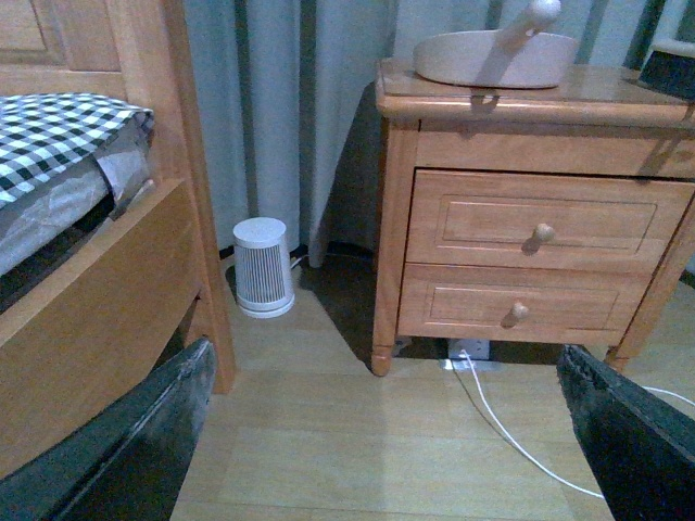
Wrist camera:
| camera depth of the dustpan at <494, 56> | 54.4 centimetres |
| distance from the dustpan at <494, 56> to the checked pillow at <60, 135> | 49.2 centimetres |
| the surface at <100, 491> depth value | 6.0 centimetres |
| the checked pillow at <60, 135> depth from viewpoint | 37.4 centimetres |
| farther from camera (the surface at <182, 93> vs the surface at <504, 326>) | the surface at <504, 326> |
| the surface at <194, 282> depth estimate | 59.6 centimetres |
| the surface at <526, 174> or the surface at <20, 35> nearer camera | the surface at <20, 35> |
